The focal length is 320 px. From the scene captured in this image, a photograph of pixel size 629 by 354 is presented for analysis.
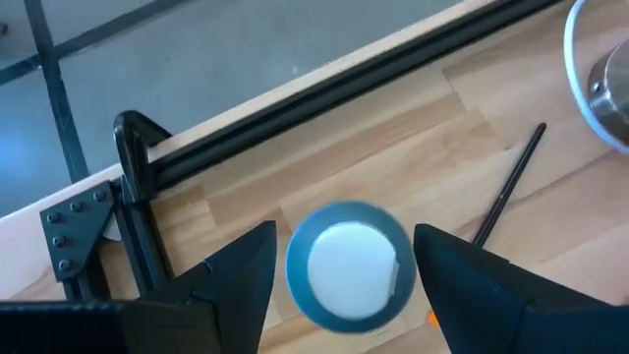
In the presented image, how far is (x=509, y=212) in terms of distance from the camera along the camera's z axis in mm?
247

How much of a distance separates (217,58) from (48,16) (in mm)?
818

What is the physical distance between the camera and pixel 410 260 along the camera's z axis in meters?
0.09

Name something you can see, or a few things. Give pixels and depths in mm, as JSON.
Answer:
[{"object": "white-capped bottle", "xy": [346, 265], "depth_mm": 93}]

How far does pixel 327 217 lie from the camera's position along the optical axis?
3.87 inches

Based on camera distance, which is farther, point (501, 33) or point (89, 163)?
point (89, 163)

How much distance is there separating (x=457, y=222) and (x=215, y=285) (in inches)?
8.89

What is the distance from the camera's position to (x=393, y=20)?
47.98 inches

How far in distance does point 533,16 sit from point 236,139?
281mm

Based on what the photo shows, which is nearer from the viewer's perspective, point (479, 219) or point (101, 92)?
point (479, 219)

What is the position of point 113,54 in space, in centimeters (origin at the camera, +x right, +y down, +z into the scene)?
(-84.2, -51.8, 130.2)

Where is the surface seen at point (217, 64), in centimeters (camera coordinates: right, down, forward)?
(-39.2, -45.5, 124.7)

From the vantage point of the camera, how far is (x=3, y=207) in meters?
1.21

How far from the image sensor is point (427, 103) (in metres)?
0.27

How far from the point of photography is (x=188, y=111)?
3.992 feet

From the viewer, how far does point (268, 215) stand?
26.2 centimetres

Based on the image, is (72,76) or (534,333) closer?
(534,333)

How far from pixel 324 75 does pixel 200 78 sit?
1.12 metres
